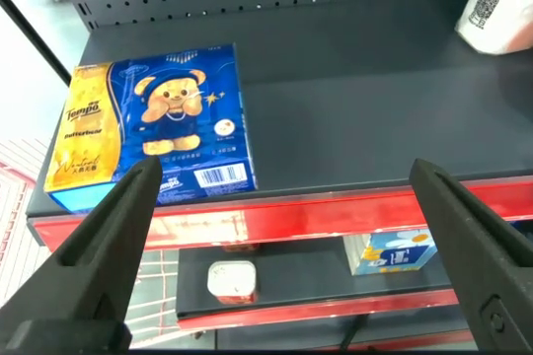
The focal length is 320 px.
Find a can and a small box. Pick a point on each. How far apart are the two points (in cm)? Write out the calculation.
Can: pixel (232, 280), depth ≈ 58.0 cm
Small box: pixel (393, 251), depth ≈ 56.6 cm
Difference in the image plane ≈ 28.9 cm
Depth difference = 58.0 − 56.6 = 1.4 cm
Total distance = √(difference in the image plane² + depth difference²) = √(28.9² + 1.4²) = 28.9 cm
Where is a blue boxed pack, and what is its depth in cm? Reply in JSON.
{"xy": [181, 113], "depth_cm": 27.1}
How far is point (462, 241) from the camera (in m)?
0.090
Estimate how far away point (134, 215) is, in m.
0.100
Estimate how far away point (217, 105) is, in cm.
27.1
